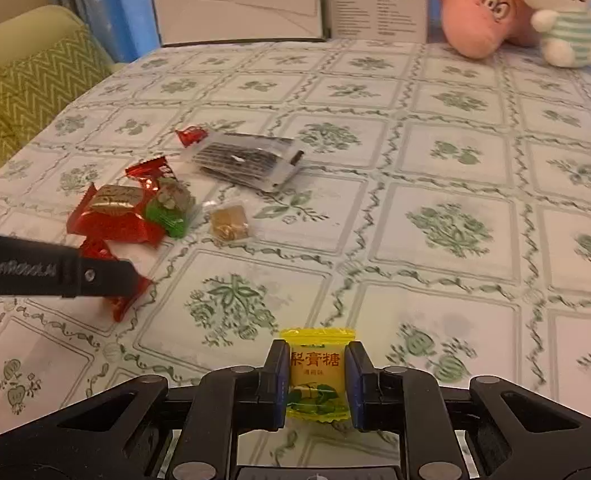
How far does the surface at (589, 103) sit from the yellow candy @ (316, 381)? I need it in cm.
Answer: 42.2
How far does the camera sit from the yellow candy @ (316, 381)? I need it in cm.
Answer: 12.9
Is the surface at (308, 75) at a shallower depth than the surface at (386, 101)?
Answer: No.
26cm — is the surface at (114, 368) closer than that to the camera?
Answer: Yes.
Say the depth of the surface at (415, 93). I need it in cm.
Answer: 37.2
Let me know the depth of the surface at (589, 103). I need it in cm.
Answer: 35.1
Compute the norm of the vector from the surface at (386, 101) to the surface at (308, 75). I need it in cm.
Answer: 10.7
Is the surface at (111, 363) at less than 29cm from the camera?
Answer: Yes.
